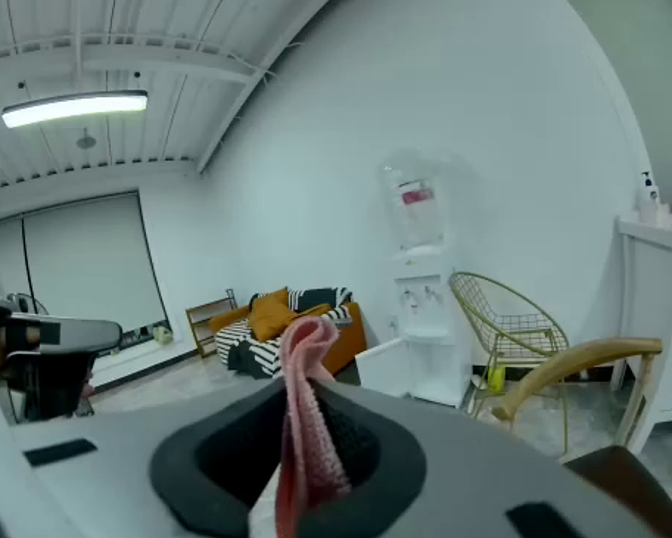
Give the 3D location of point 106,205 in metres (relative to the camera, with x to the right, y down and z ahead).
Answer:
(-3.280, -0.973, 2.151)

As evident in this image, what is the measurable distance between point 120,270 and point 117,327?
3.488m

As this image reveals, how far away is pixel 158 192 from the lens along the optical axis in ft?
8.614

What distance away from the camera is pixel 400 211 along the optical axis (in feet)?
3.664

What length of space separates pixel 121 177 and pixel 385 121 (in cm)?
357.1

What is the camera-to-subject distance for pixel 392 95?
45.09 inches

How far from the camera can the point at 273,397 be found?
0.080 meters

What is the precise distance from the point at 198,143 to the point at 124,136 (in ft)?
3.552

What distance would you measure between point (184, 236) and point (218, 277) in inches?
32.89

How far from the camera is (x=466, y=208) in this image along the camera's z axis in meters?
1.077

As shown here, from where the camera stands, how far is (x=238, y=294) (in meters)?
3.208

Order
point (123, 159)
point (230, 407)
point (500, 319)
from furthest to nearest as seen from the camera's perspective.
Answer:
point (123, 159) > point (500, 319) > point (230, 407)

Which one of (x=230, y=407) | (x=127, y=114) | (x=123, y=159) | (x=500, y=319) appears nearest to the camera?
(x=230, y=407)

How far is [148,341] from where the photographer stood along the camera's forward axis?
239.1 cm

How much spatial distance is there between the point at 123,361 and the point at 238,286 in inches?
80.24

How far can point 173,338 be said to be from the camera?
259.4 centimetres

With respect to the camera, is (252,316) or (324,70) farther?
(252,316)

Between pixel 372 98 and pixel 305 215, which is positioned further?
pixel 305 215

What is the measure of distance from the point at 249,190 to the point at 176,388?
8.061 ft

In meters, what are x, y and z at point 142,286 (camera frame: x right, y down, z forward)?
(-2.747, 0.247, 2.445)

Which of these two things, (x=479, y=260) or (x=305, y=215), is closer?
(x=479, y=260)

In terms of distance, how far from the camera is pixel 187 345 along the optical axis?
2722 millimetres

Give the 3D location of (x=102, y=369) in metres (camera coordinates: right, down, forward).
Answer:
(-3.118, 1.390, 1.856)
